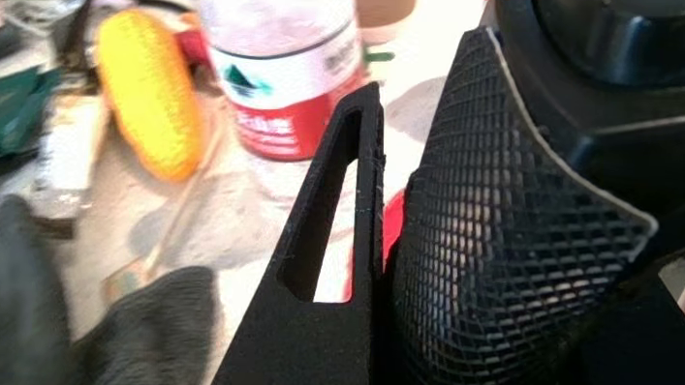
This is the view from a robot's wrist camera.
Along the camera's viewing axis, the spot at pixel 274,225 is 336 mm out.
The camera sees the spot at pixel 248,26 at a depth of 233 mm.
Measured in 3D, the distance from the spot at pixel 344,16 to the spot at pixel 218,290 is 148 mm.
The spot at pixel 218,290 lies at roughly 314 mm from the camera.
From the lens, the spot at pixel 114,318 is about 287 mm away.
